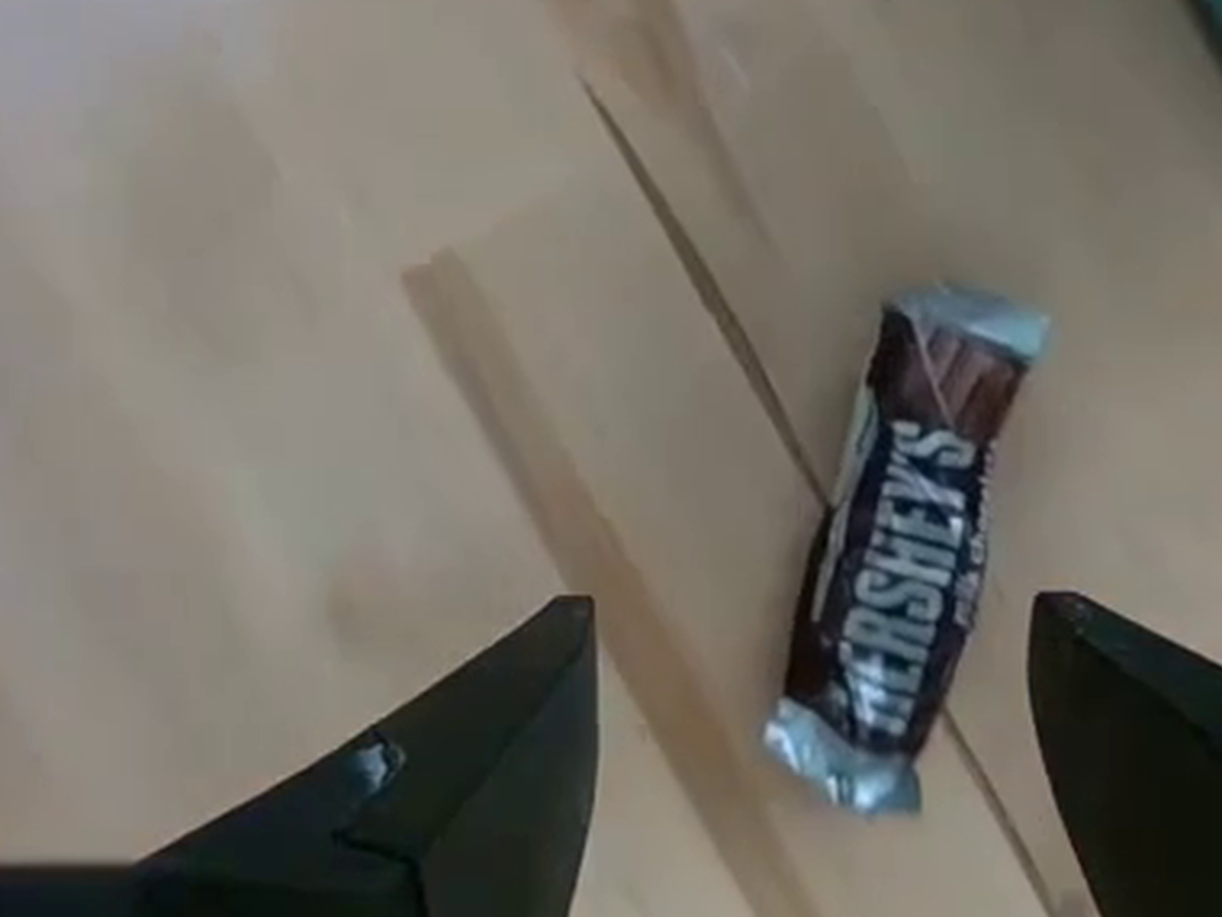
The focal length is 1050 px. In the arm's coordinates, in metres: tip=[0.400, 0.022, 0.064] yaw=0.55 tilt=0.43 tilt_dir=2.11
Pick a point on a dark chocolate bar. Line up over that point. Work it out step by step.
Dark chocolate bar: pixel (895, 571)
Going straight down, the gripper lands at: (808, 611)
Gap right in the image ≈ 0.014 m
Gap up in the image ≈ 0.007 m
Image right, in the arm's axes = (cos(yaw), sin(yaw)) = (cos(0.55), sin(0.55)) = (0.853, 0.523)
Image up, in the arm's axes = (-sin(yaw), cos(yaw)) = (-0.523, 0.853)
Move = gap right × image right + gap up × image up = 0.014 × (0.853, 0.523) + 0.007 × (-0.523, 0.853) = (0.008, 0.013) m
New position = tip + move = (0.400, 0.022) + (0.008, 0.013) = (0.408, 0.035) m
Length of the move = √(0.008² + 0.013²) = 0.015 m
Lined up already (within 0.02 m)? 0.015 < 0.02, so yes
